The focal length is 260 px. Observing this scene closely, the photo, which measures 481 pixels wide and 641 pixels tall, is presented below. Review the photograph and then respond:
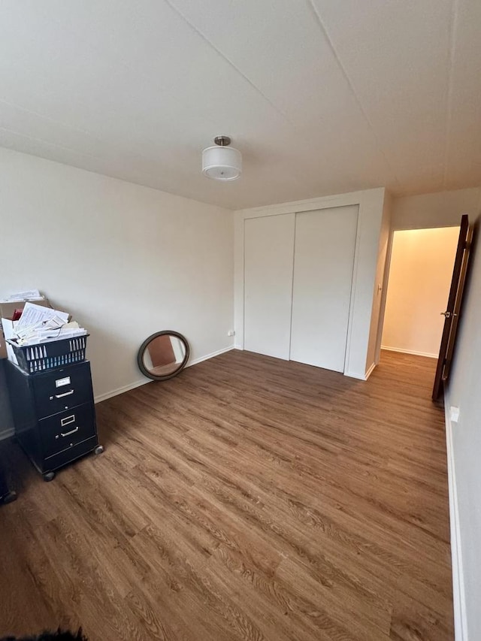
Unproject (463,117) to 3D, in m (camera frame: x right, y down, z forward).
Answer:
(1.32, -1.20, 1.55)

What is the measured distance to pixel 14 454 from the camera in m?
2.07

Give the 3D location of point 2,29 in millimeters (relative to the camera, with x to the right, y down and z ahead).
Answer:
(-922, -1127, 1015)

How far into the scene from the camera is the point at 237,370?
12.2 feet

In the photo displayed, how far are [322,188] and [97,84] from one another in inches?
94.0

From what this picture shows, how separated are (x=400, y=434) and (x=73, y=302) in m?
3.28

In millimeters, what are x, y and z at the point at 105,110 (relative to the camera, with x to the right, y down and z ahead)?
(-792, -1235, 1536)

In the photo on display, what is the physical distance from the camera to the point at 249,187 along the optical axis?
9.66ft

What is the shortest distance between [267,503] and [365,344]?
92.4 inches

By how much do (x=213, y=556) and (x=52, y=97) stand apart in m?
2.59

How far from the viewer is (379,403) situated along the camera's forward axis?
284cm

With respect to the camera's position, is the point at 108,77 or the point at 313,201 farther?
the point at 313,201

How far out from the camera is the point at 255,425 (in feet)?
8.05

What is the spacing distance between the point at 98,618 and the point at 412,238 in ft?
17.6

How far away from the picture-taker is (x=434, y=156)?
2098 mm

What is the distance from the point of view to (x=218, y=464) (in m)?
1.97

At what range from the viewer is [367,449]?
2.15 m

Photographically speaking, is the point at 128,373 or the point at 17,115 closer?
the point at 17,115

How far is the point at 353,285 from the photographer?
10.9 ft

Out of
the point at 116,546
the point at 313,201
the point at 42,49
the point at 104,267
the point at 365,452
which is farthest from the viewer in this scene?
the point at 313,201

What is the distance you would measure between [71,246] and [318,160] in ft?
7.73

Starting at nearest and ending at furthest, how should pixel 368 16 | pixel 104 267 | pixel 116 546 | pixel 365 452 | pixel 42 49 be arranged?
pixel 368 16
pixel 42 49
pixel 116 546
pixel 365 452
pixel 104 267
